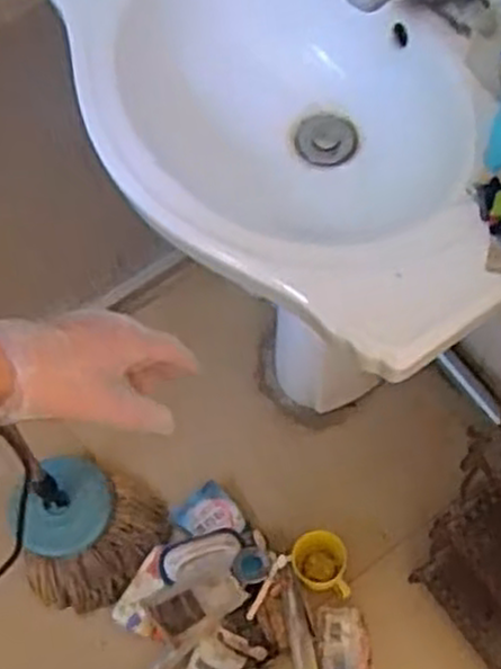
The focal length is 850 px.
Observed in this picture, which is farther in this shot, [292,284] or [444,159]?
[444,159]

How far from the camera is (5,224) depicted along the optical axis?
1.77 m

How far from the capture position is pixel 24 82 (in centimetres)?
157.6

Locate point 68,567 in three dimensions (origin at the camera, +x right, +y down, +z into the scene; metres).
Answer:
(-0.265, 0.344, 1.253)

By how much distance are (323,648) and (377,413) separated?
1.262ft

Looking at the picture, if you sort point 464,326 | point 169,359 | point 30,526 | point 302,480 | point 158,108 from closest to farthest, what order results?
point 169,359, point 464,326, point 158,108, point 30,526, point 302,480

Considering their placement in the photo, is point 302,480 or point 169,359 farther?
point 302,480

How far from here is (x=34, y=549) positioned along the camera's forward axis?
1259mm

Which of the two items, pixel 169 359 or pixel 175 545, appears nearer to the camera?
pixel 169 359

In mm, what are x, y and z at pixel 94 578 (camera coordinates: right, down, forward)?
(-229, 361, 1250)

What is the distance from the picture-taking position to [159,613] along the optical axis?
1.20 meters

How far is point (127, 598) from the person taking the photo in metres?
1.24

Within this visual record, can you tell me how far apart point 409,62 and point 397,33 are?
0.03 metres

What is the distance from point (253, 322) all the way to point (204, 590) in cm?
46.5

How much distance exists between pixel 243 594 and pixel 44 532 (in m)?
0.31

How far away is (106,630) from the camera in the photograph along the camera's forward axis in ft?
4.17

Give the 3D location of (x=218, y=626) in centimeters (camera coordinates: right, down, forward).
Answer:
(-4.7, 42.6, 120.4)

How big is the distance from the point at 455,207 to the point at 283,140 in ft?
0.80

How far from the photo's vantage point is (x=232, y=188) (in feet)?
3.02

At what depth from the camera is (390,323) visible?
0.71m

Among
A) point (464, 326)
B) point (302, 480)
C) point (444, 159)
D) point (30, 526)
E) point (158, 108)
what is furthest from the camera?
point (302, 480)

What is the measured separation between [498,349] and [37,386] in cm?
97.4

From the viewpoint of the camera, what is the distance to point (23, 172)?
1.71 meters
